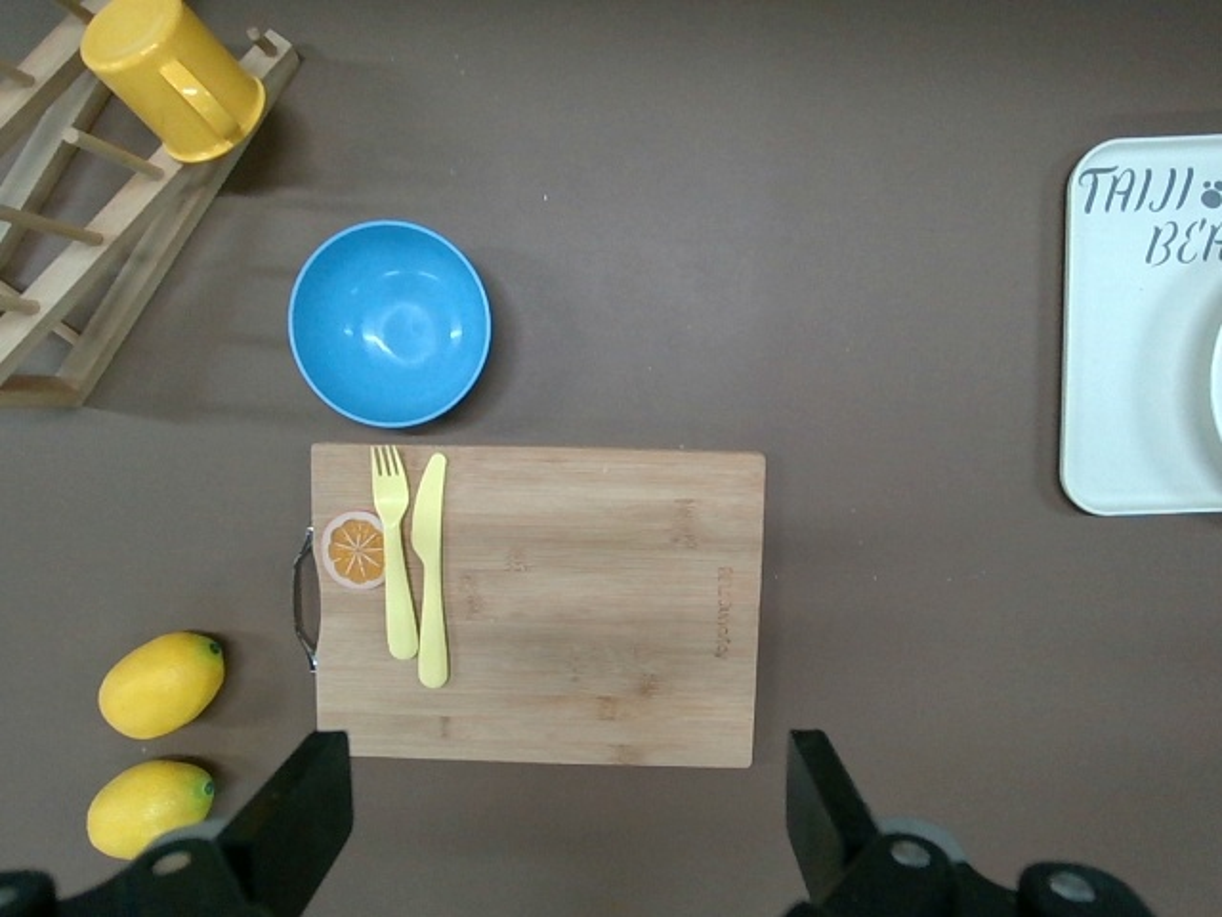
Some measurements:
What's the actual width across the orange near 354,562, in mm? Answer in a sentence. Measured across, the orange near 354,562 comes to 46 millimeters.
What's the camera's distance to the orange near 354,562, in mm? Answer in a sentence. The distance from the camera to the orange near 354,562 is 543 millimeters.
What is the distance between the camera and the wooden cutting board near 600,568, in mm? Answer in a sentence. Along the camera's viewing axis, the wooden cutting board near 600,568 is 545 millimeters out.
